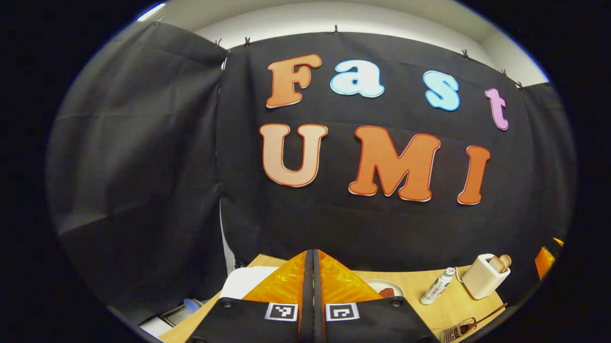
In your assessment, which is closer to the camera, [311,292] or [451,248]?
[311,292]

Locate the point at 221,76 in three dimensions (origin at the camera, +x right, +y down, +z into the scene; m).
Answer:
(-0.505, -0.656, 0.849)

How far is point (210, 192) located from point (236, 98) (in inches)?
23.79

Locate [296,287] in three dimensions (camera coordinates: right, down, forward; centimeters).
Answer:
(-0.6, 7.6, 8.3)

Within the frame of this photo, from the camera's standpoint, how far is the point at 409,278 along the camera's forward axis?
1.737ft

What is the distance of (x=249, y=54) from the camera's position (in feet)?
2.618

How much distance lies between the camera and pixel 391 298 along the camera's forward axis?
56mm

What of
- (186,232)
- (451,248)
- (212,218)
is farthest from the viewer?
(212,218)

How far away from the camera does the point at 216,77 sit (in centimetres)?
81.9

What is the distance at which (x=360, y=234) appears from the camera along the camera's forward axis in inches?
27.83

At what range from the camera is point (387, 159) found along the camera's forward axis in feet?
2.077

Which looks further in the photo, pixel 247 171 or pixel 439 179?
pixel 247 171

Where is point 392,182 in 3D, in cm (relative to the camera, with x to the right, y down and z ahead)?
(33.9, 4.6, 63.7)

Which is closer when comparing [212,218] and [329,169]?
[329,169]

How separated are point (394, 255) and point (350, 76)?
93.9 cm

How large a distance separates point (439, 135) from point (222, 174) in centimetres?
109.7

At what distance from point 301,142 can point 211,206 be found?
0.647m

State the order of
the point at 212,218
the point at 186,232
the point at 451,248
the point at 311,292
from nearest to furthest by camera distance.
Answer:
the point at 311,292
the point at 451,248
the point at 186,232
the point at 212,218

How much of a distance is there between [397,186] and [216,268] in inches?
46.60

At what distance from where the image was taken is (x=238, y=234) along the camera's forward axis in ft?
3.285

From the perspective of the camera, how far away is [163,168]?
57.8cm

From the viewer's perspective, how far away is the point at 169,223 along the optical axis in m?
0.605

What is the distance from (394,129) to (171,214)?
1.036m
